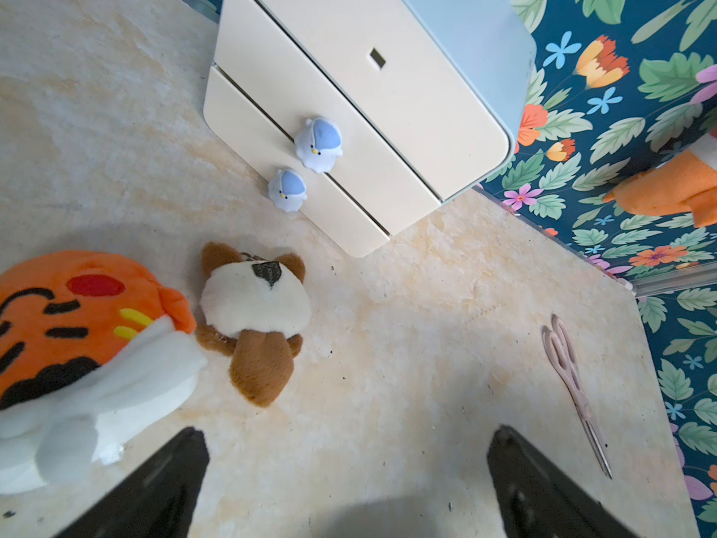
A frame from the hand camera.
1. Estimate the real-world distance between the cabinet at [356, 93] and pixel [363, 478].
25.8 centimeters
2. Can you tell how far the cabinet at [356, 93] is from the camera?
17.9 centimeters
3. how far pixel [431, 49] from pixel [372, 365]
22.0 centimeters
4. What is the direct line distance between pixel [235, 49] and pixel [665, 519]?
81.0 centimeters
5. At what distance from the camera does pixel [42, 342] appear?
11.9 centimeters
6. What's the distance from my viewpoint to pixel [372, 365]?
27.0 centimeters
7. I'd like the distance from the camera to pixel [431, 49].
14.8 centimeters
